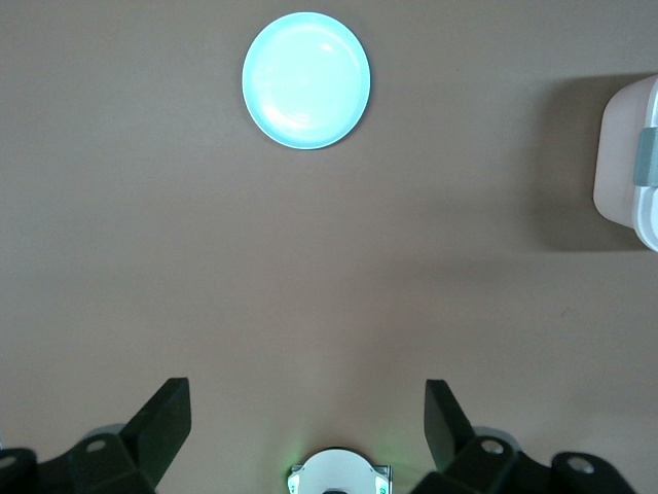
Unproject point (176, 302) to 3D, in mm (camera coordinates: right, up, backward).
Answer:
(-267, -87, -681)

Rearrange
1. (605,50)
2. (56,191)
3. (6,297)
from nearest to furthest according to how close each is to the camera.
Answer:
(605,50), (56,191), (6,297)

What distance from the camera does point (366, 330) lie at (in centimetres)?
67.6

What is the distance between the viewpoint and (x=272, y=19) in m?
0.568

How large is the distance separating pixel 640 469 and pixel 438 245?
0.563m

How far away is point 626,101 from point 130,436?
63.8cm

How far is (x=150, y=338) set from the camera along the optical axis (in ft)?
2.297

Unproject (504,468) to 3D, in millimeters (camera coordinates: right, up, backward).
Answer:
(42, -53, -96)

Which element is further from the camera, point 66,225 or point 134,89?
point 66,225

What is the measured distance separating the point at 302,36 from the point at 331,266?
0.343 meters

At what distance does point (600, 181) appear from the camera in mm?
569

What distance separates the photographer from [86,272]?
2.218ft

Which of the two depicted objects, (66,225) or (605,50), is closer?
(605,50)

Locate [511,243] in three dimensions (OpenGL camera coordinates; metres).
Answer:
(0.283, 0.013, -0.628)

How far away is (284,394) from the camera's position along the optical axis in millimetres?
714

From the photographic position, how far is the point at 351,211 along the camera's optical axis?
0.629 meters

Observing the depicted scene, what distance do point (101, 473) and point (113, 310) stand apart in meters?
0.683

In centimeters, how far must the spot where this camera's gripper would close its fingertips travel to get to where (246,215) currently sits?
50.6

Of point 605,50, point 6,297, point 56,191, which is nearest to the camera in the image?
point 605,50

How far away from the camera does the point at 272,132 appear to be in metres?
0.594

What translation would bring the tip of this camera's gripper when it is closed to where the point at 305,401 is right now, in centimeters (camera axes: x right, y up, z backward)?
(-3.7, -20.8, -55.1)

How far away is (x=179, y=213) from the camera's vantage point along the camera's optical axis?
2.111 ft

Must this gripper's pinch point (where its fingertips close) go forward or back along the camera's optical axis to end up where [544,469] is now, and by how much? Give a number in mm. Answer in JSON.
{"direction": "back", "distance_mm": 62}

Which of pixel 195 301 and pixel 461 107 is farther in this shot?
pixel 195 301

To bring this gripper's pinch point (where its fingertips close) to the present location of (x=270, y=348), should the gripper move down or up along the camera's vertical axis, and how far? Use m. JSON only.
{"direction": "down", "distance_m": 0.106}

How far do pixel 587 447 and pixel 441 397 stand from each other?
0.776m

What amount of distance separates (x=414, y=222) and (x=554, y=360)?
13.45 inches
